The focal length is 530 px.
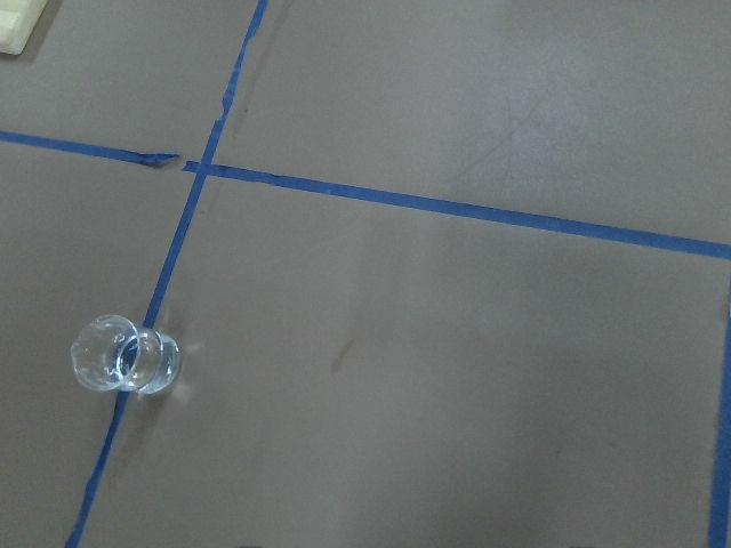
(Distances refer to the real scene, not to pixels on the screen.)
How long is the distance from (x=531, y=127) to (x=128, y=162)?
0.337 metres

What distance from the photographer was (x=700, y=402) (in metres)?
0.329

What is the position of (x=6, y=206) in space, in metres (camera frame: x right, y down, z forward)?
(-0.322, -0.059, 0.470)

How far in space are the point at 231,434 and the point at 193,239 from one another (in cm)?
15.7

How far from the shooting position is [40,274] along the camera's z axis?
443 mm

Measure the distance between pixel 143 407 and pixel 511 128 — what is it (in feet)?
1.141

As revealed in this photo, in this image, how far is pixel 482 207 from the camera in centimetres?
38.9

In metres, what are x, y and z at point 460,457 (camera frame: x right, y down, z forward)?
(0.061, 0.121, 0.345)

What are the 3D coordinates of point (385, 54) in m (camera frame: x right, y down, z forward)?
(0.016, -0.182, 0.441)

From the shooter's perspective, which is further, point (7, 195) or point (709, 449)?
point (7, 195)

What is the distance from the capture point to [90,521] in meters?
0.378

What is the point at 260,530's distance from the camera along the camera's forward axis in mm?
355

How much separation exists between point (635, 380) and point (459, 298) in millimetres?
124

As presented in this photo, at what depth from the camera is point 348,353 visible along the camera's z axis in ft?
1.238

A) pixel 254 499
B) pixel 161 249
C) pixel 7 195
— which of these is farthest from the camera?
pixel 7 195

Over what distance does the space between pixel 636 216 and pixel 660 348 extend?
92 millimetres

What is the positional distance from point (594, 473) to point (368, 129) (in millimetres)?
294

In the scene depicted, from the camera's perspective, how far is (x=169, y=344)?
15.64 inches

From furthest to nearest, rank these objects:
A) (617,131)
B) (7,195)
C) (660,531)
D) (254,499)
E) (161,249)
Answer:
(7,195), (161,249), (617,131), (254,499), (660,531)

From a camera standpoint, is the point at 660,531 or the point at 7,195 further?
the point at 7,195

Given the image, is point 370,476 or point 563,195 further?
point 563,195

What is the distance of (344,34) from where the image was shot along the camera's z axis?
454 mm

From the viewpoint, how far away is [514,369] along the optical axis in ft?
1.162
